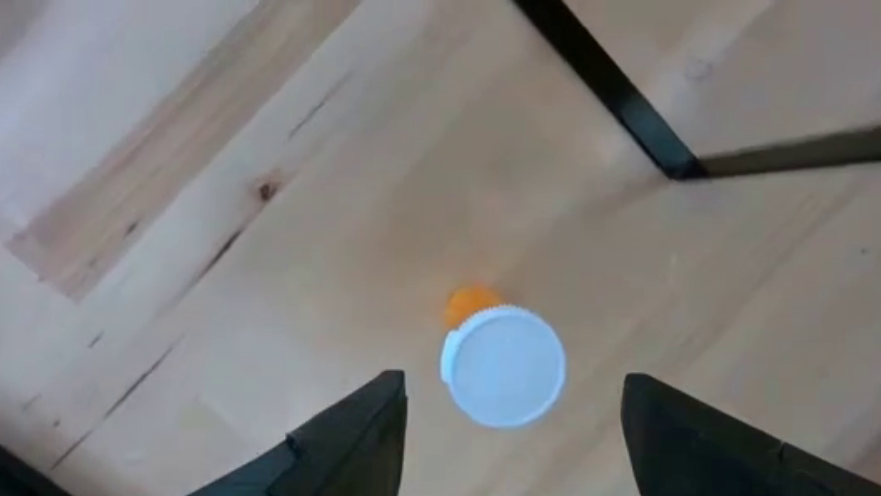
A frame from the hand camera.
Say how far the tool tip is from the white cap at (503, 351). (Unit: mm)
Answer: approx 12 millimetres
